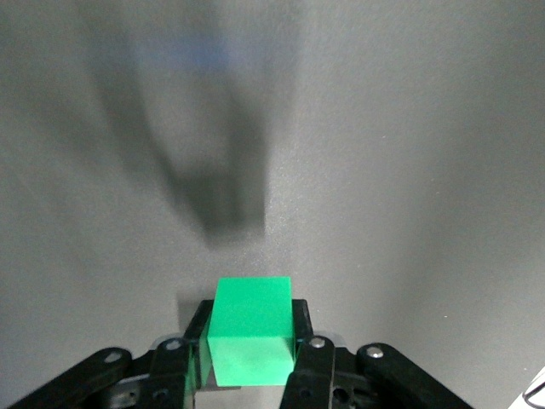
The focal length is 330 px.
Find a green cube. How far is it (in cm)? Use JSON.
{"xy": [250, 332], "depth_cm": 13.3}
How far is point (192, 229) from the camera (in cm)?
18.6
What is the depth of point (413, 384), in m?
0.094
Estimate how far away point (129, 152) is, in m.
0.156
